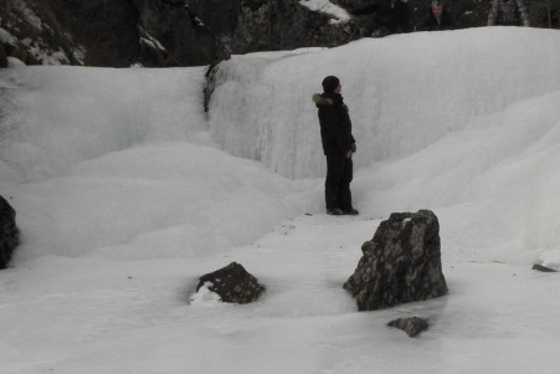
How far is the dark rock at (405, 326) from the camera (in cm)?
443.8
